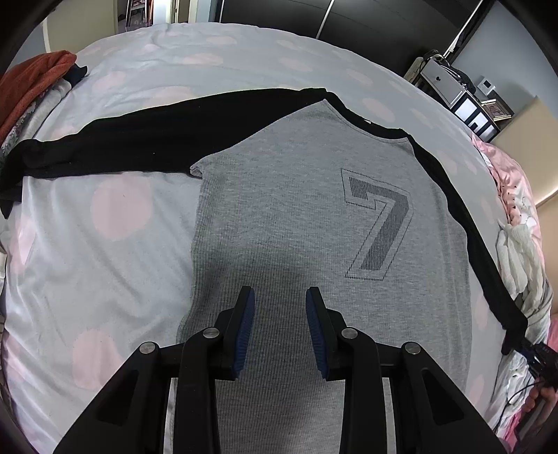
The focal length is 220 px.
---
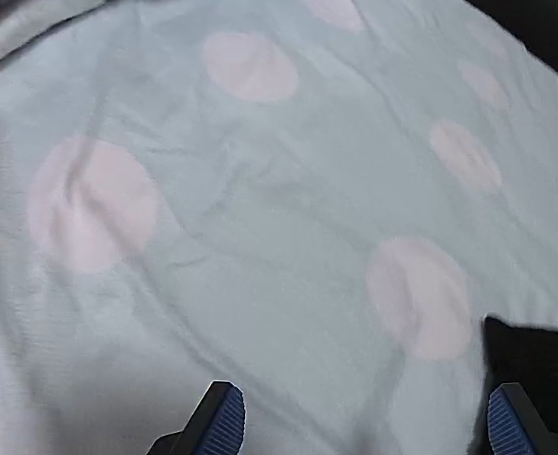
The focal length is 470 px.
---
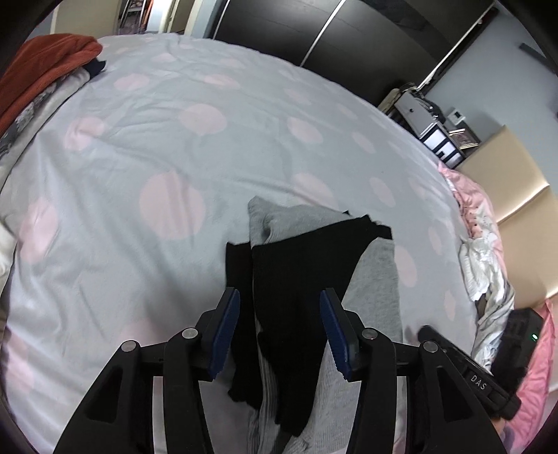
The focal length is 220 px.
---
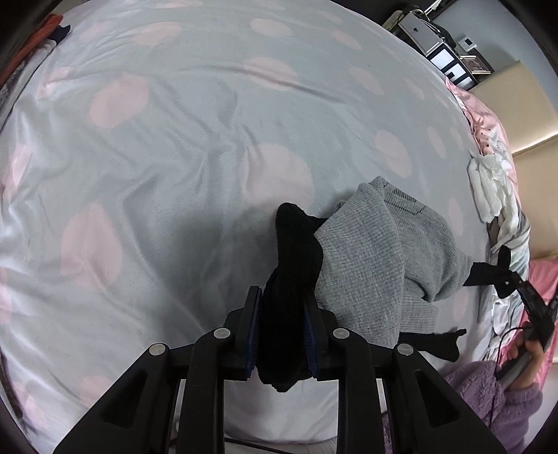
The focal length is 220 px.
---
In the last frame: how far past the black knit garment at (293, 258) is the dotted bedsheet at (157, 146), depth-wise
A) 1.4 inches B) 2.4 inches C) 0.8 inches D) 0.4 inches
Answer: A
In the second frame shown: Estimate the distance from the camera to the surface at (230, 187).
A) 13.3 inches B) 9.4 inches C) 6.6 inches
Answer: B
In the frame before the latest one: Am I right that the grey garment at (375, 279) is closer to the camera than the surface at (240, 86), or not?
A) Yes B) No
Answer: A
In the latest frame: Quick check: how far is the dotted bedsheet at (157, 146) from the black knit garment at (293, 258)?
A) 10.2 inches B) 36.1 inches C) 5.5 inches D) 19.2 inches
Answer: C
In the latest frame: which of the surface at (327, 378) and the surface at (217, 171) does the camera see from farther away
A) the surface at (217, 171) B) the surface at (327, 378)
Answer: A
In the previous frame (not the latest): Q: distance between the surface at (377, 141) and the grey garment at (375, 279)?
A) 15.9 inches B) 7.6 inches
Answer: A
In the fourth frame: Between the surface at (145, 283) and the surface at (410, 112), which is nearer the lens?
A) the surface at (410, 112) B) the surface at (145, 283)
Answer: B
